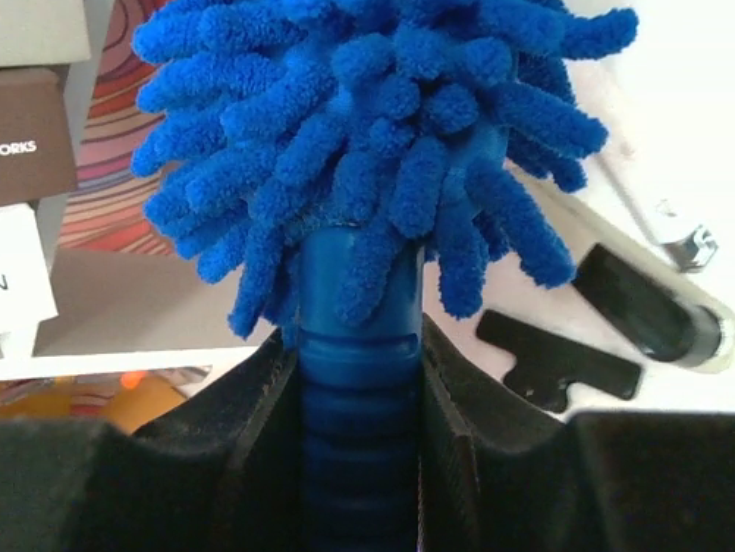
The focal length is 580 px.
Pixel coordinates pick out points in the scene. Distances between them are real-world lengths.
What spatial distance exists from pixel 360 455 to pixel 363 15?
7.5 centimetres

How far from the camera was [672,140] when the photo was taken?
0.987 ft

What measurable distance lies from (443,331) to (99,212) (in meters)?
0.454

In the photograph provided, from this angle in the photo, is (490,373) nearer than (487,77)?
No

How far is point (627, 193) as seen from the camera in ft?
1.006

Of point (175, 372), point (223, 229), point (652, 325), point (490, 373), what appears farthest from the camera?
point (175, 372)

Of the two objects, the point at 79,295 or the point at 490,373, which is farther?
the point at 490,373

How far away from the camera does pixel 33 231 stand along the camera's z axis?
19.6 cm

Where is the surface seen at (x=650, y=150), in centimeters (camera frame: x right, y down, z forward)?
(15.0, -6.6, 30.1)

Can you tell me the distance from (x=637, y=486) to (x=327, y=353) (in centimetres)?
7.5

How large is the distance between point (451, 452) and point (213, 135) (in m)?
0.068

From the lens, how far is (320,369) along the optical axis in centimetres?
10.6

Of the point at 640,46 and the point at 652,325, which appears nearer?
the point at 652,325

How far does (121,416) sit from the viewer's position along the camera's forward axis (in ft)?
2.017

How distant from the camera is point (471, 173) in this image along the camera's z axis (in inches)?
3.88

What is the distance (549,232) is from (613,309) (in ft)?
0.620

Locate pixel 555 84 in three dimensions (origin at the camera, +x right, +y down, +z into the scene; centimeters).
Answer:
(3.7, -3.8, 11.2)

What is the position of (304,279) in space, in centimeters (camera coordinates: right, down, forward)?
(-1.2, 0.1, 10.9)

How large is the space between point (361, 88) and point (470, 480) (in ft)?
0.205

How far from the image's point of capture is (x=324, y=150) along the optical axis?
0.313ft

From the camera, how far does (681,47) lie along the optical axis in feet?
0.982

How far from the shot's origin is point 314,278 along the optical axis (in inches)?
4.17

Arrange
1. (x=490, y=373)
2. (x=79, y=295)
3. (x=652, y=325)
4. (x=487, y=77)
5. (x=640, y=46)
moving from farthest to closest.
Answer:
(x=490, y=373) > (x=79, y=295) > (x=640, y=46) > (x=652, y=325) > (x=487, y=77)
